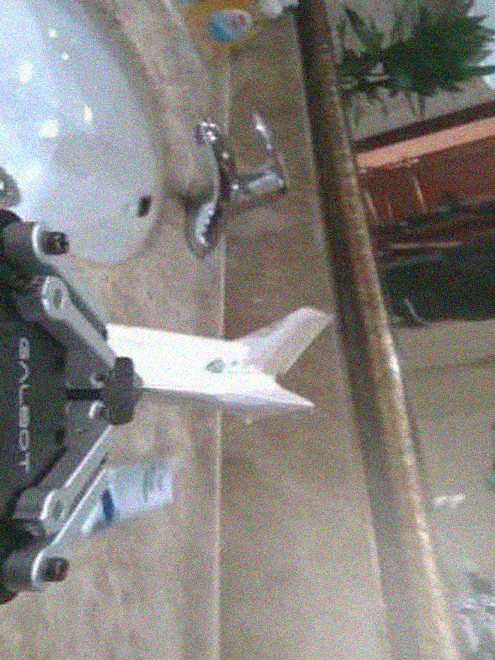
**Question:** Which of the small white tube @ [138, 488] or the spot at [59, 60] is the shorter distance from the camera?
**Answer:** the small white tube @ [138, 488]

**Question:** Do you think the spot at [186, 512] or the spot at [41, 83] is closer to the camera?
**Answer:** the spot at [186, 512]

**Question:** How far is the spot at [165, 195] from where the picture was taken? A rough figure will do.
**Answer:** about 70 cm

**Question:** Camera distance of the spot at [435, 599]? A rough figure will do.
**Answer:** about 42 cm

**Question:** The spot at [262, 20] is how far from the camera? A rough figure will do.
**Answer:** about 103 cm

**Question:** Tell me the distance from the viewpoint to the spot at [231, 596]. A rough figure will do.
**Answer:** about 48 cm

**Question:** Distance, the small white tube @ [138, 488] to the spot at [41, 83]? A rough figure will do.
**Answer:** about 46 cm

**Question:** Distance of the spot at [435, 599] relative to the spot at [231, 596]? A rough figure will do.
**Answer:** about 16 cm

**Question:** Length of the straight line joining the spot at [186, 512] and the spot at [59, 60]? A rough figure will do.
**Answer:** about 54 cm

